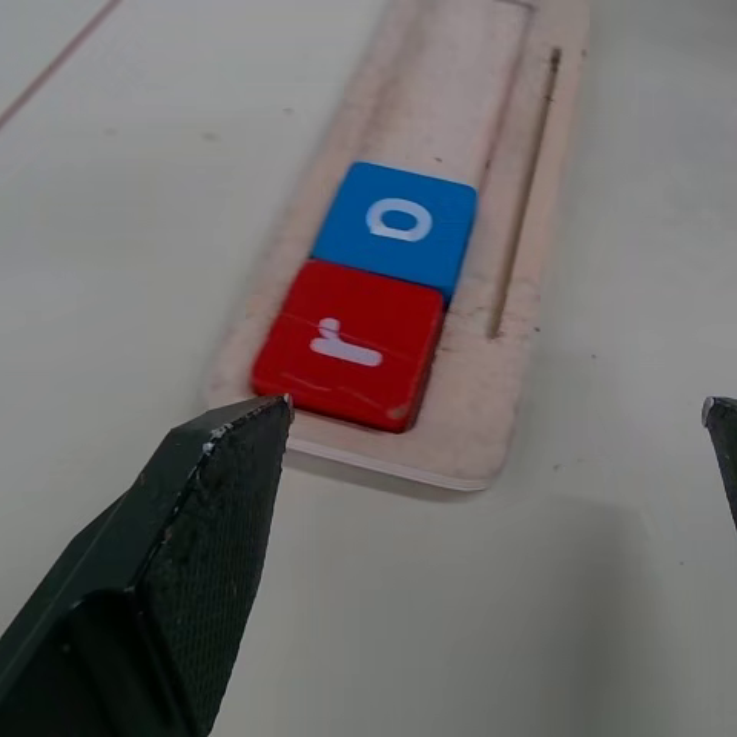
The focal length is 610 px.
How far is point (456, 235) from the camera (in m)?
0.144
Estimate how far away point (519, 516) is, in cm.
12.6
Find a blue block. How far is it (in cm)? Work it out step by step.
Position in the image: (396, 223)
Edges: (334, 202), (466, 246)
Size in pixels = √((466 - 334)² + (246 - 202)²) = 139 px
True size ≈ 3.4 cm
Distance from the camera = focal length · true size / size in pixels = 610 · 3.4 / 139 = 14.9 cm
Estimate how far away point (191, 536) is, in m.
0.065
